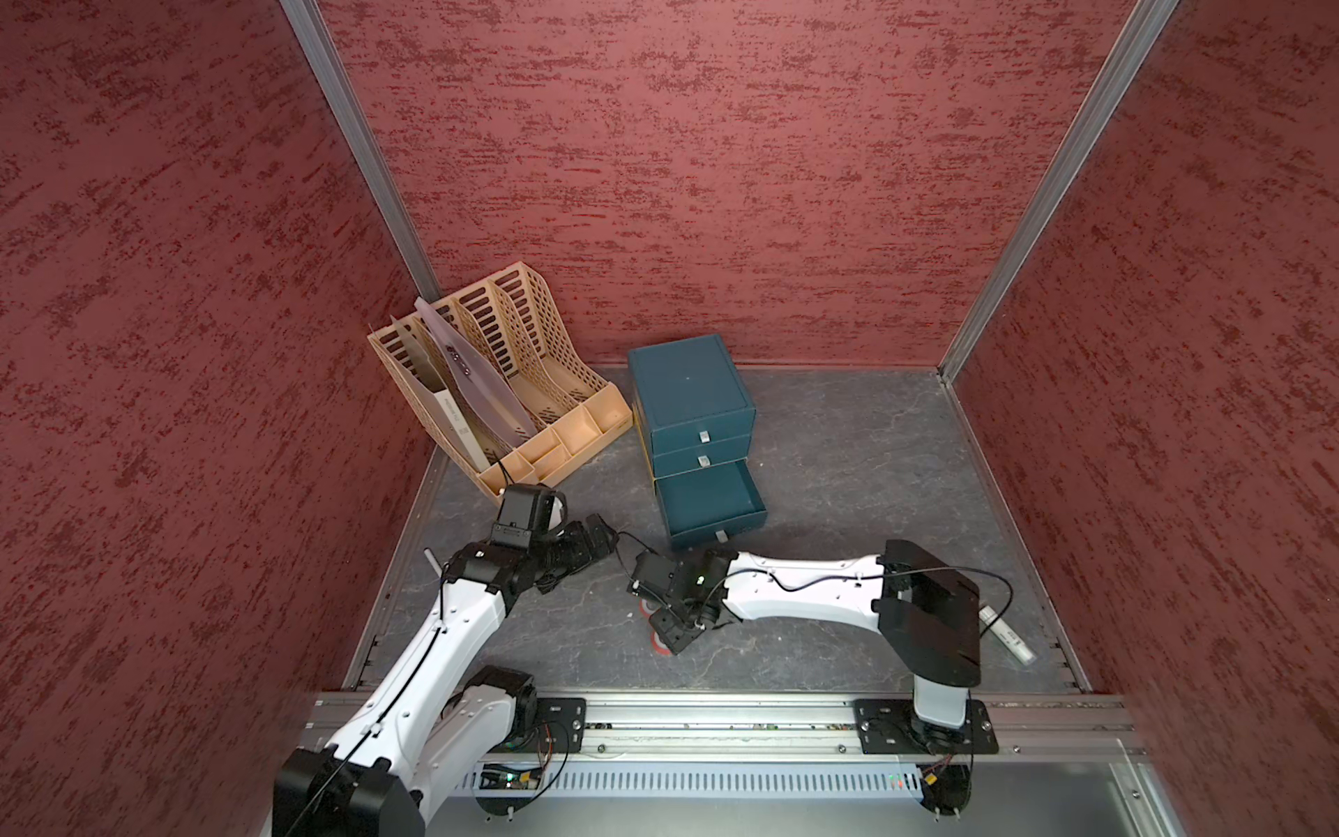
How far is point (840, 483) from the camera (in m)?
1.04
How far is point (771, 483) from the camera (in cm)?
103.4
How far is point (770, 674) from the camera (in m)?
0.81
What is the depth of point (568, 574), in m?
0.72
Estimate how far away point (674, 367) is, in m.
0.93
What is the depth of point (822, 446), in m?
1.09
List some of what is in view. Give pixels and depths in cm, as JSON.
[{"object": "white beige paper folder", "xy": [462, 423], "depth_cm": 83.1}, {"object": "grey translucent folder", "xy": [511, 420], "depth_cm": 113.2}]
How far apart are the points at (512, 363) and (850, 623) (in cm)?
93.8
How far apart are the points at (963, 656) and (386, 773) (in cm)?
49.8
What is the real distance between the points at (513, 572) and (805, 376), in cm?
86.3
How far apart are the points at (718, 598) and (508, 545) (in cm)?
26.6
